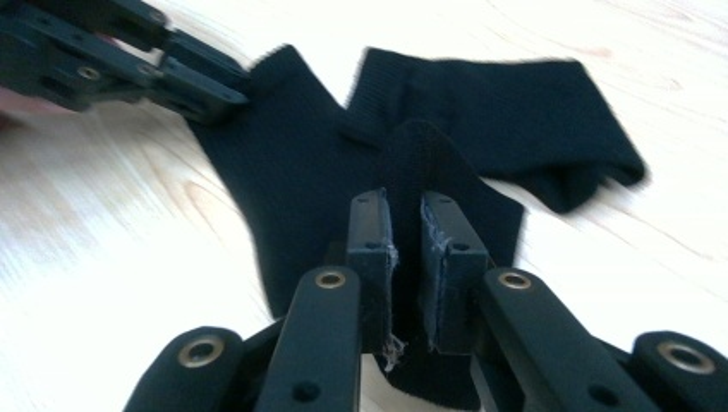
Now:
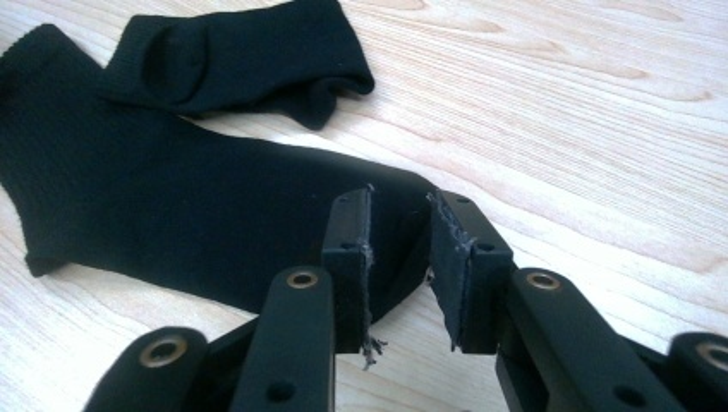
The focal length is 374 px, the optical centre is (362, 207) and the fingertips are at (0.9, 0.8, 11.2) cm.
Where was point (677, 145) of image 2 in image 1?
out of view
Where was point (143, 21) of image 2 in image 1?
[380, 56]
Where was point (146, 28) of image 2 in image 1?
[385, 64]
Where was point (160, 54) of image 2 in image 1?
[402, 96]
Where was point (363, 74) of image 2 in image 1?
[639, 169]
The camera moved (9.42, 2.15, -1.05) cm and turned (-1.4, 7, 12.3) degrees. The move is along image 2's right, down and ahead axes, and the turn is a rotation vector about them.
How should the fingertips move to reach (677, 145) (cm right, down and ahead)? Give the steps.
Match in image 1: out of view, so can't triangulate
Estimated depth ≈ 18.9 cm
Right of the camera ≈ 16.1 cm
Down from the camera ≈ -3.2 cm
From the fingertips = (right, down, depth) - fingertips = (16.1, -3.2, 18.9) - (0.9, 0.8, 11.2) = (15.2, -4.0, 7.7) cm
Between the fingers? no
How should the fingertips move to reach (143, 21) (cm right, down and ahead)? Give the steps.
Match in image 1: (380, 56)
Lens distortion: small
Without the rotation = (380, 56) rotated by (1.4, -7, -12.3) degrees = (300, 49)
Shift in x = 300 - 143 = 157 px
Pixels from centre = 300 - 362 = -62 px
Depth = (focal length * move right - pixels from centre * move ahead) / shift = (374 * 9.42 - (-62) * (-1.05)) / 157 = (3523.08 - 65.1) / 157 = 3457.98 / 157 = 22.0 cm
Right of the camera ≈ -13.0 cm
Down from the camera ≈ -11.1 cm
From the fingertips = (right, down, depth) - fingertips = (-13.0, -11.1, 22.0) - (0.9, 0.8, 11.2) = (-13.9, -11.9, 10.8) cm
Between the fingers? no
